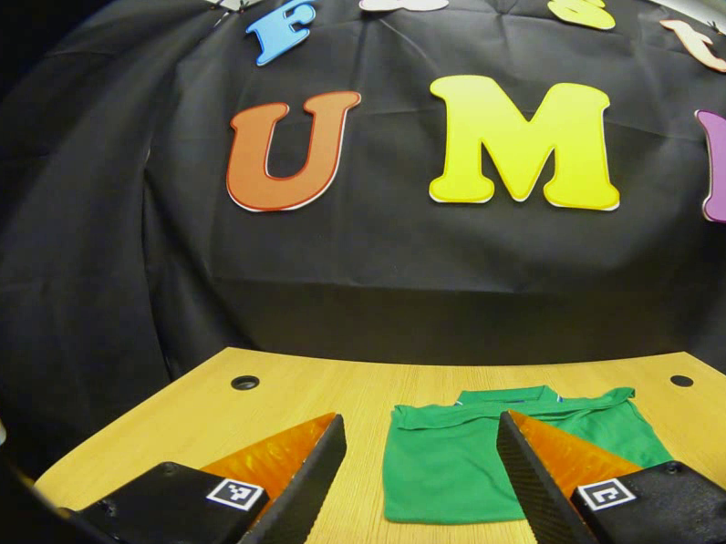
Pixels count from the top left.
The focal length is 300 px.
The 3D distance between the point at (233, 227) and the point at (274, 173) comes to 14.2 cm.
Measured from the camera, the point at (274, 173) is 51.4 cm away.
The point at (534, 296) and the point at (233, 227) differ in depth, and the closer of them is the point at (534, 296).
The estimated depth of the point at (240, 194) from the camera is 53.2 cm.
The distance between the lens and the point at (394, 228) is 47.0 cm.
